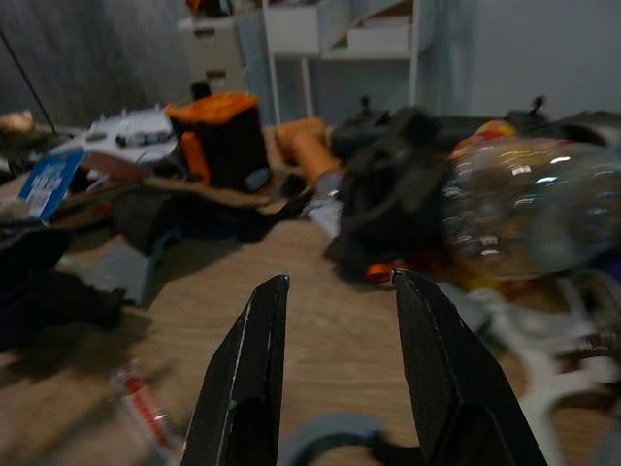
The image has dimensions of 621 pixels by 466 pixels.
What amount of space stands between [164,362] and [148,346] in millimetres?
20

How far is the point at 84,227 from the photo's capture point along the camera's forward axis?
352mm

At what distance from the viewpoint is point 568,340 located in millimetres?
199

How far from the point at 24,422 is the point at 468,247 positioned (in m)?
0.256

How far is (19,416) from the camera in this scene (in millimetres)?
214

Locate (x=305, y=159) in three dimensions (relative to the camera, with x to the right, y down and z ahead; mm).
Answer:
(-6, -66, 385)

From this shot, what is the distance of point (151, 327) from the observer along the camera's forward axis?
26.1 cm

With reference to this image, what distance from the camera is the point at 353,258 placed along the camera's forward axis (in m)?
0.259

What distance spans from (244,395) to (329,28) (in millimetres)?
1409

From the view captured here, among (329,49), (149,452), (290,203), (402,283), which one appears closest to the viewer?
(402,283)

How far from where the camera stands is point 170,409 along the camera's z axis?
0.685 ft

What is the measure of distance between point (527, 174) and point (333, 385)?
0.482 ft

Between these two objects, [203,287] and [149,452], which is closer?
[149,452]

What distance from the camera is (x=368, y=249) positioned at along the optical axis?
0.839 ft

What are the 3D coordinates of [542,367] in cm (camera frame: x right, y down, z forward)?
(11.8, 7.1, 19.9)

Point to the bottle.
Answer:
[524, 199]

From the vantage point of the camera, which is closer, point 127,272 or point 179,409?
point 179,409

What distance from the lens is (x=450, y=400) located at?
6.7cm
